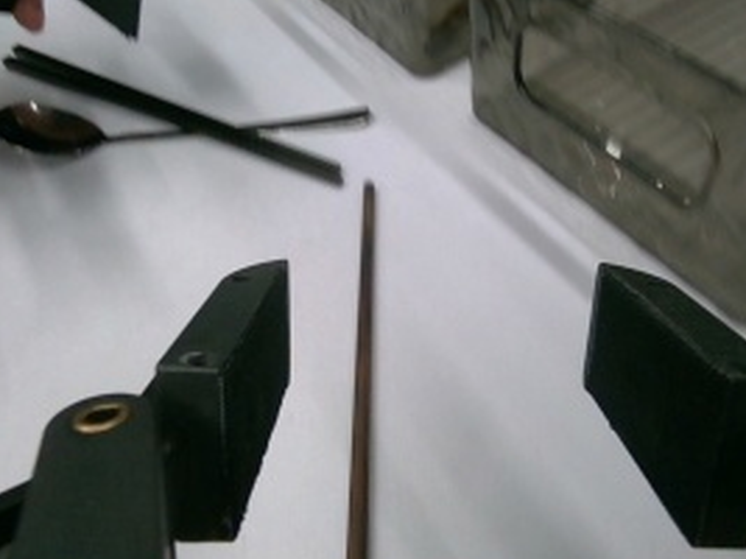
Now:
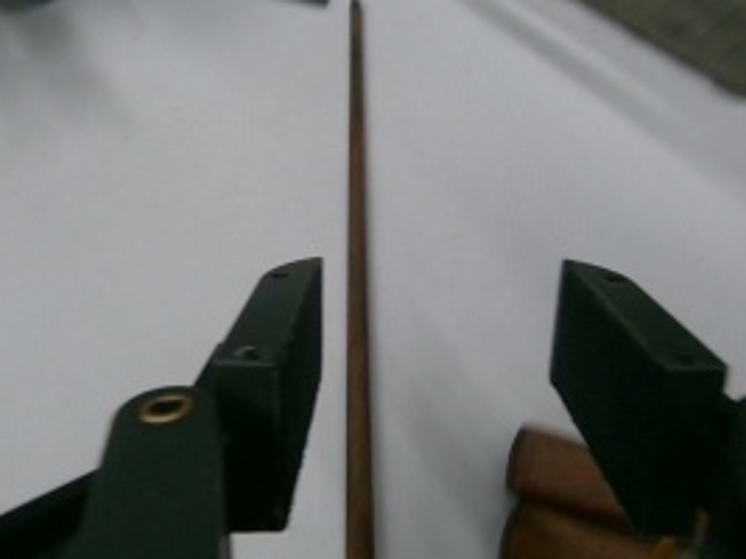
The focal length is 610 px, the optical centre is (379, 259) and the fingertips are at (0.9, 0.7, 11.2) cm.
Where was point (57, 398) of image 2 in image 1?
out of view
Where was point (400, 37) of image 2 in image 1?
[411, 229]
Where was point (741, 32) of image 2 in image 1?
out of view
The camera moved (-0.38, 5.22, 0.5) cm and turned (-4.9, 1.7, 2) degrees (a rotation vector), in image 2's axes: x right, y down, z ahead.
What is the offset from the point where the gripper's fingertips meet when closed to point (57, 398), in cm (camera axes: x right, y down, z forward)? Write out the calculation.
Match in image 1: out of view, so can't triangulate
Estimated depth ≈ 17.2 cm
Right of the camera = (x - centre x) * depth / focal length = (57 - 379) * 17.2 / 610 = -9.1 cm
Down from the camera = (y - centre y) * depth / focal length = (398 - 259) * 17.2 / 610 = 3.9 cm
Offset = (right, down, depth) - fingertips = (-9.1, 3.9, 17.2) - (0.9, 0.7, 11.2) = (-10.0, 3.2, 6.0) cm
If I closed now, would that point be between the fingertips? no
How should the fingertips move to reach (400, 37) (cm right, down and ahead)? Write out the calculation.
Match in image 1: (411, 229)
Lens distortion: small
With the camera's turn undone = (411, 229) rotated by (4.9, -1.7, -2) degrees = (391, 176)
Disparity in y = 176 - 37 = 139 px
Pixels from centre = 176 - 259 = -83 px
Depth = (focal length * move down - pixels from centre * move ahead) / disparity = (610 * 5.22 - (-83) * 0.5) / 139 = (3184.2 - (-41.5)) / 139 = 3225.7 / 139 = 23.2 cm
Right of the camera = (x - centre x) * depth / focal length = (400 - 379) * 23.2 / 610 = 0.8 cm
Down from the camera = (y - centre y) * depth / focal length = (37 - 259) * 23.2 / 610 = -8.4 cm
Offset = (right, down, depth) - fingertips = (0.8, -8.4, 23.2) - (0.9, 0.7, 11.2) = (-0.1, -9.1, 12.0) cm
If I closed now, would that point be between the fingertips? no
